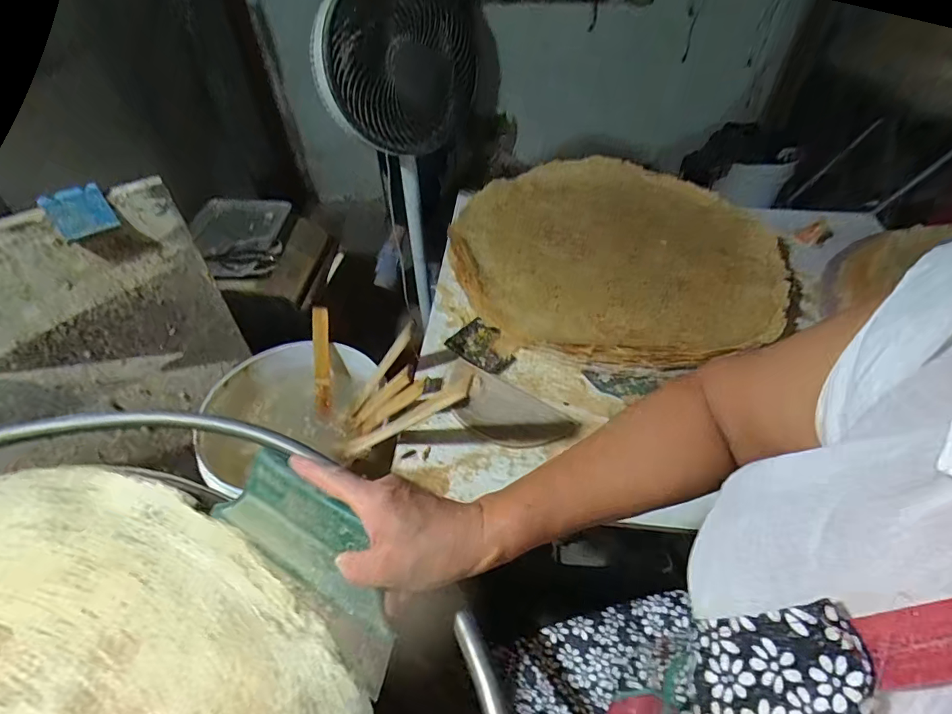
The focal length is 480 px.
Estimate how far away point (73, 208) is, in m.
0.612
